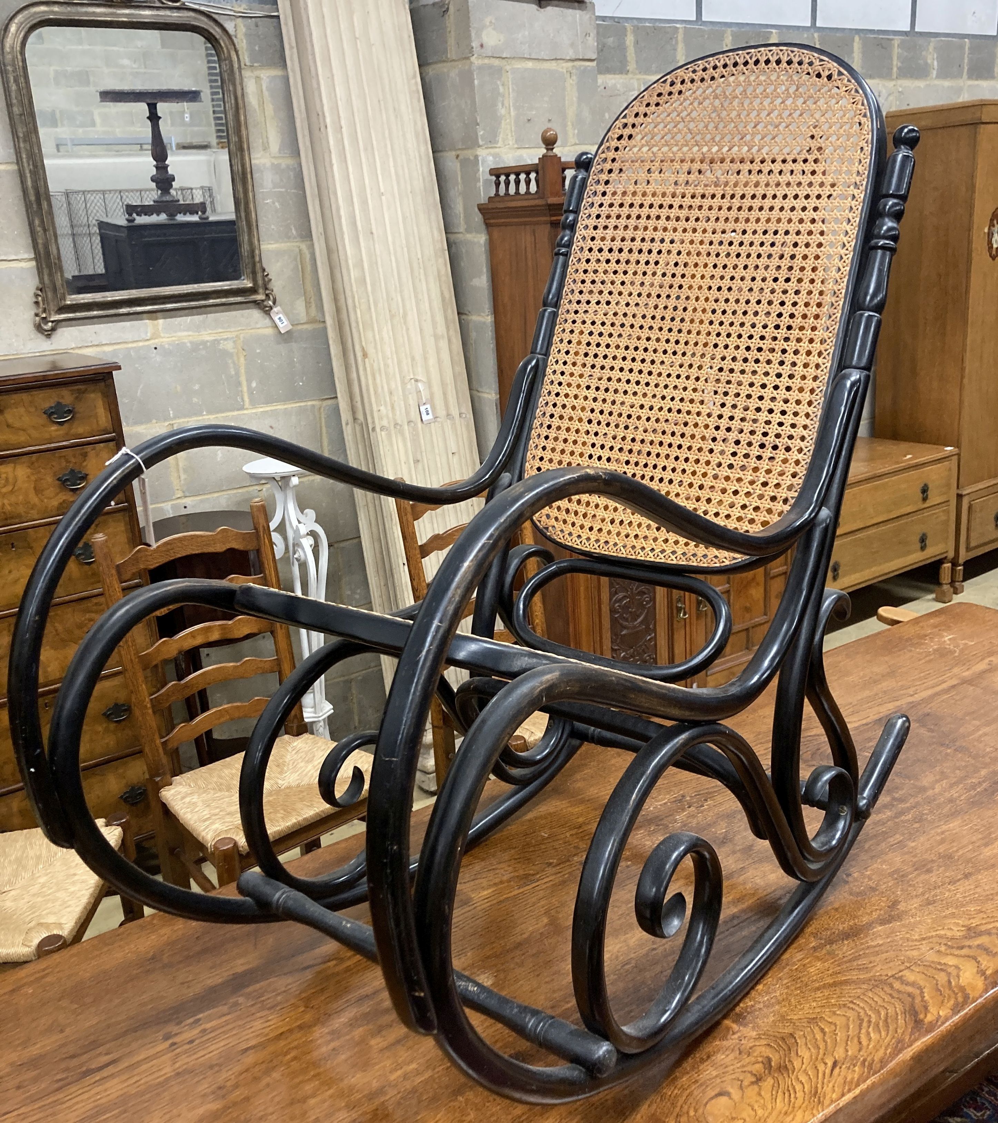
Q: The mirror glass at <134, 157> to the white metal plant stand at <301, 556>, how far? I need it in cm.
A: about 123.8 cm
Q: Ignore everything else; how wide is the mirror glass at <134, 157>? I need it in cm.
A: about 52.2 cm
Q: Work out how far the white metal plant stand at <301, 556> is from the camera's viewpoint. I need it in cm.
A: about 501.3 cm
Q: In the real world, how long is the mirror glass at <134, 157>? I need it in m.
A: about 0.759 m
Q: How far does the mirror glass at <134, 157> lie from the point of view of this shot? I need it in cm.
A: about 484.8 cm
